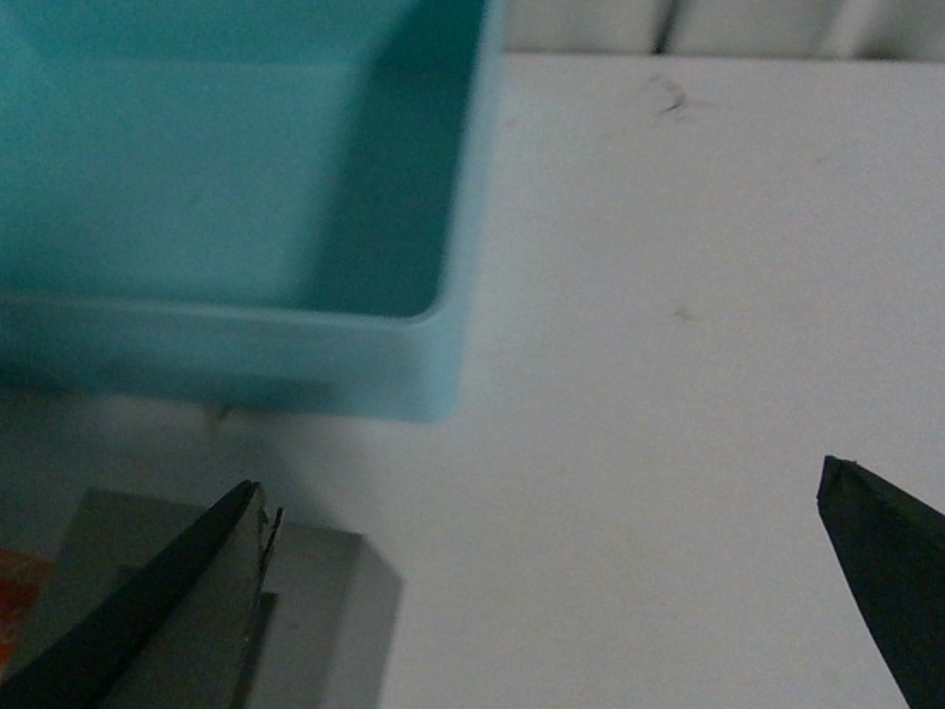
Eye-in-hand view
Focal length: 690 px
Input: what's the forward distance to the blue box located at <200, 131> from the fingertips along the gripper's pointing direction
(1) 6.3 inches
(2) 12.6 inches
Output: 2
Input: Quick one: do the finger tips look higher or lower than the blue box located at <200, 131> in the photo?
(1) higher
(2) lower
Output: 2
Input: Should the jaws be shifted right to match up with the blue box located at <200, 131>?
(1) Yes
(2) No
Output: 2
